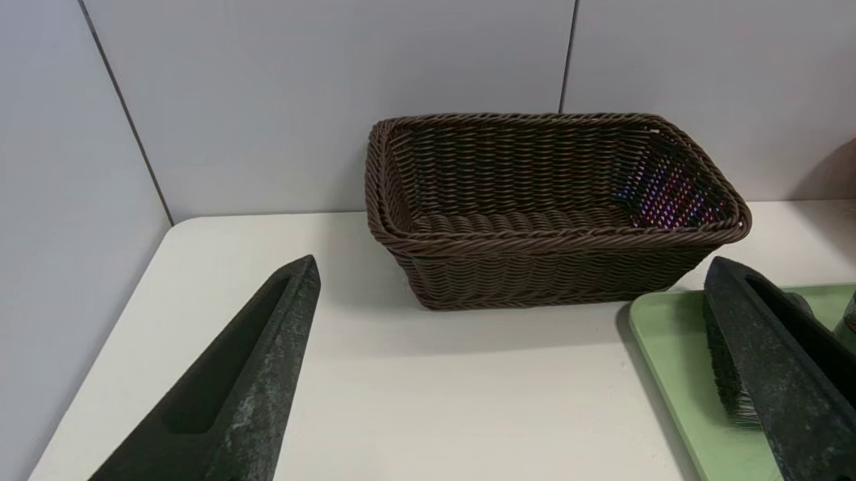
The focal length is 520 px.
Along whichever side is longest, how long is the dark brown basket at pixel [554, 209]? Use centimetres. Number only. 29.2
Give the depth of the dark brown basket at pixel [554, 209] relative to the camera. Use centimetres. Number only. 55.6
